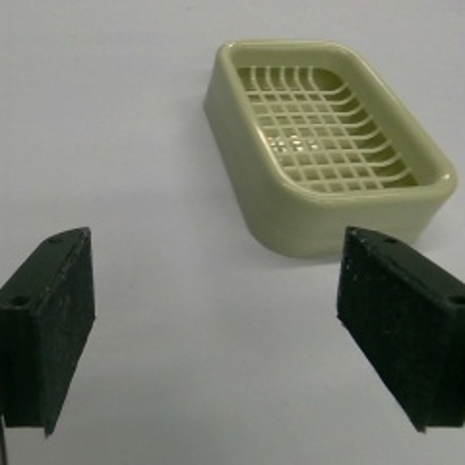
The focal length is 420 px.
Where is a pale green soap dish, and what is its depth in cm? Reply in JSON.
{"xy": [336, 163], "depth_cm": 20.0}
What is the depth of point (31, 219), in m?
0.180
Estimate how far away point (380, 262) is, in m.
0.086
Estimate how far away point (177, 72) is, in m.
0.260
